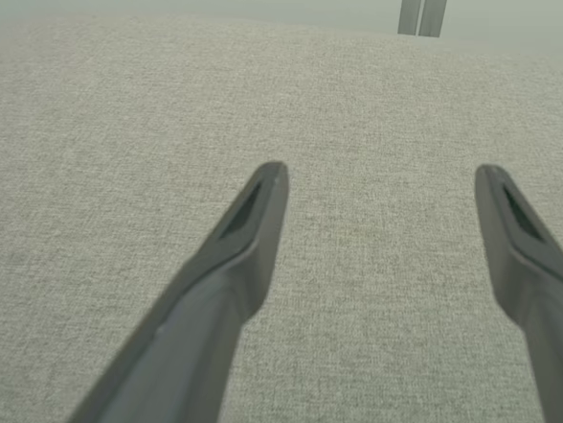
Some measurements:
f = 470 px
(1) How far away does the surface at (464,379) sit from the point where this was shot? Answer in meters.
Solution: 0.188 meters
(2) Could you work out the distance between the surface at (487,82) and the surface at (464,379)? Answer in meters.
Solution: 0.258 meters
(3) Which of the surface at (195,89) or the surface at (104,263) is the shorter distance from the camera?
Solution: The surface at (104,263)
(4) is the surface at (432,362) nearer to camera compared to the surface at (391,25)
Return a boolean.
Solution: True
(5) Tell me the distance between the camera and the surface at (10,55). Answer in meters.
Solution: 0.403 meters
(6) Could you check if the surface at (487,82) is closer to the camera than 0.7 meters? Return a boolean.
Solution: True
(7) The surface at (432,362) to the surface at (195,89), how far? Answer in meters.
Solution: 0.243 meters
